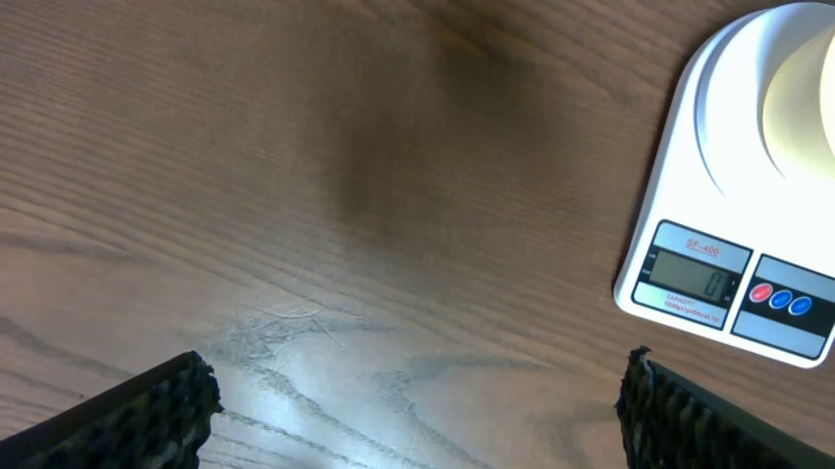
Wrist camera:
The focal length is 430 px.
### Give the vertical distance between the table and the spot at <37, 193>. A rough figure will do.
Roughly 0 cm.

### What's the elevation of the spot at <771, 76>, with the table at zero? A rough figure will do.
Roughly 4 cm.

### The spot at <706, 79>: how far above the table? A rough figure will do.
Roughly 3 cm.

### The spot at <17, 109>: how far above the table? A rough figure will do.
Roughly 0 cm.

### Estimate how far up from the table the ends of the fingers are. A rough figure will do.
Roughly 17 cm.

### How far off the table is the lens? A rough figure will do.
Roughly 26 cm.

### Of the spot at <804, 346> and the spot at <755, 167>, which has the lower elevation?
The spot at <804, 346>.

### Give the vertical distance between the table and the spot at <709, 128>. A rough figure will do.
Roughly 3 cm.

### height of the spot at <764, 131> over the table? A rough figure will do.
Roughly 4 cm.

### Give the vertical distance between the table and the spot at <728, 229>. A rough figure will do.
Roughly 2 cm.

